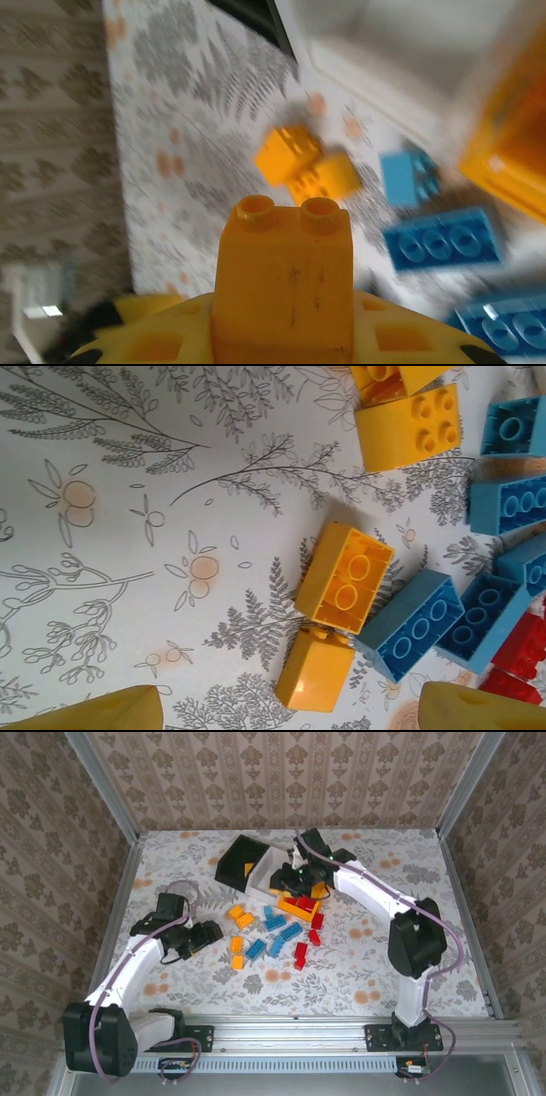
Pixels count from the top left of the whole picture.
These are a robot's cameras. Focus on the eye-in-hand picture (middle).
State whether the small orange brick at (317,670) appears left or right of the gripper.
It's right for the small orange brick at (317,670).

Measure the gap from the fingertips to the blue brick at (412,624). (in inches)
5.3 in from the fingertips.

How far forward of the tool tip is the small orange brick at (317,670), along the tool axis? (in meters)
0.078 m ahead.

